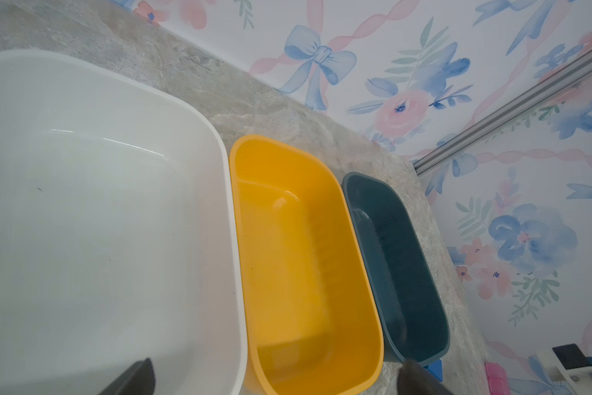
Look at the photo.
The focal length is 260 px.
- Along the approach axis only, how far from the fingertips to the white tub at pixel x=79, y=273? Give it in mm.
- approximately 97 mm
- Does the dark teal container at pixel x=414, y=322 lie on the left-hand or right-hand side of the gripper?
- right
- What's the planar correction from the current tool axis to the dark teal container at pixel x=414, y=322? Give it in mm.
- right 219 mm and down 213 mm
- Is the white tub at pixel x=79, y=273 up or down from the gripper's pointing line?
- down
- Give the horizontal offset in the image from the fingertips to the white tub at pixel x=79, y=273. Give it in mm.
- left 145 mm
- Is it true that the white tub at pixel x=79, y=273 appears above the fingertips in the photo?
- yes
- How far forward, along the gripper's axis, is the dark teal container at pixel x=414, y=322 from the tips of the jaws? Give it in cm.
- approximately 22.8 cm
